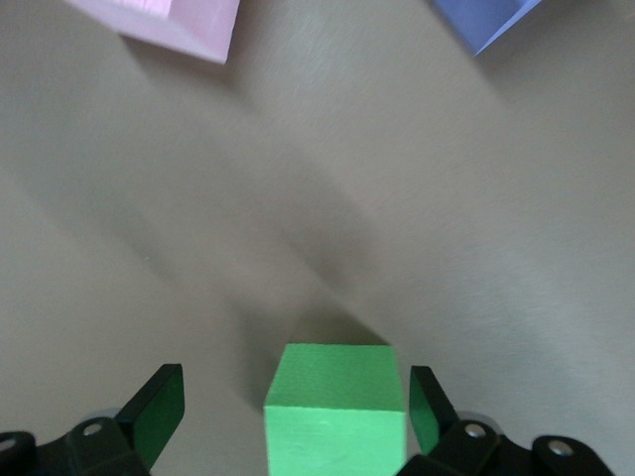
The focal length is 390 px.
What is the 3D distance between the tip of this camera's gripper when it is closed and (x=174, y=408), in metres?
0.049

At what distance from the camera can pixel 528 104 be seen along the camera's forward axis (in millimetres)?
186

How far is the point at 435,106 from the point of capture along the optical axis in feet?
0.624

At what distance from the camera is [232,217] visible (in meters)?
0.211

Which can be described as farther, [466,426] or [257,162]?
[257,162]

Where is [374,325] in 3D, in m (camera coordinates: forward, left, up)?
(0.216, -0.030, -0.047)

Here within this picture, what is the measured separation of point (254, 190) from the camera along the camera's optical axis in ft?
0.680

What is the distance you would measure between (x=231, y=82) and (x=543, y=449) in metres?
0.197

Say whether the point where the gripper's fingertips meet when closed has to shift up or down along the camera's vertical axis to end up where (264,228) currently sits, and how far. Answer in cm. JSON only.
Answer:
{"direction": "up", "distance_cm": 7.0}

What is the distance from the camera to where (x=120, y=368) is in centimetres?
23.7

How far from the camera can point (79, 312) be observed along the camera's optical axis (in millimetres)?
232

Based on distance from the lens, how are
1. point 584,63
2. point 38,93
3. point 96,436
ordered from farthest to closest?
point 38,93 > point 584,63 > point 96,436

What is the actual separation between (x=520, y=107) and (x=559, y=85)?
2.0 centimetres

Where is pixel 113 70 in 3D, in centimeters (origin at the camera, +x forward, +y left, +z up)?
(20.1, 10.9, 9.1)

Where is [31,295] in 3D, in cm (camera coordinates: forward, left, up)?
(23.3, 17.7, -3.2)

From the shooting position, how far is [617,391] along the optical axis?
8.29 inches

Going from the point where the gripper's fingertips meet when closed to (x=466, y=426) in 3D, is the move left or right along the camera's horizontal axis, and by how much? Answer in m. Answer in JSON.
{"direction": "right", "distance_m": 0.051}

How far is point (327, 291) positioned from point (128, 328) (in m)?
0.124

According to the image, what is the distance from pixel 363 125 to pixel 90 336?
0.205m

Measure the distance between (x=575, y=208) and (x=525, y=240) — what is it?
1.13 inches

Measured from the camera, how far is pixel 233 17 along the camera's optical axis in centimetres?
18.7

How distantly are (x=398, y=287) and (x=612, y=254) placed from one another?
0.362 ft

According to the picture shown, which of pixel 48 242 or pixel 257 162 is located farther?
pixel 48 242

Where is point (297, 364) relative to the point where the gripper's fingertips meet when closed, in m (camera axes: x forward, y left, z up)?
(0.034, 0.002, -0.001)

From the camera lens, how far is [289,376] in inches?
7.39

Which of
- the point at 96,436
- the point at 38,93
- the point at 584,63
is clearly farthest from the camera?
the point at 38,93

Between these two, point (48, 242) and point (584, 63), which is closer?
point (584, 63)
